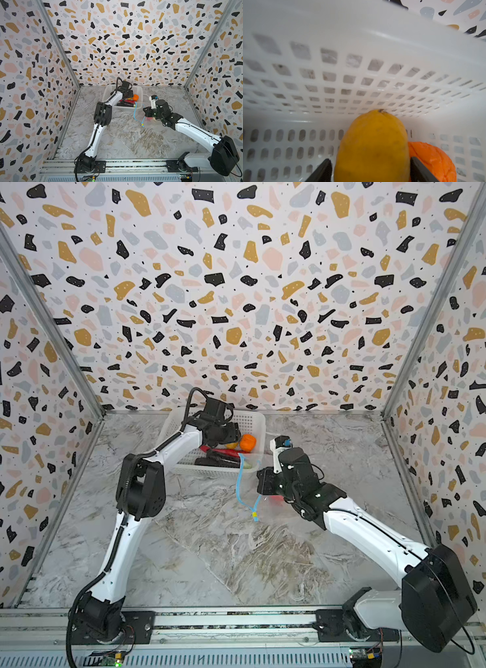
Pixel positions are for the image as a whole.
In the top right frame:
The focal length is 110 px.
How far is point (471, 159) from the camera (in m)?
0.11
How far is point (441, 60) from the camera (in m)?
0.05
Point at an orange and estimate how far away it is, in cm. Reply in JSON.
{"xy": [434, 162], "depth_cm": 9.4}
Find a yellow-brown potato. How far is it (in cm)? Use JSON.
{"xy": [371, 155], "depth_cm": 7.1}
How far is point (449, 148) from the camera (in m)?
0.12
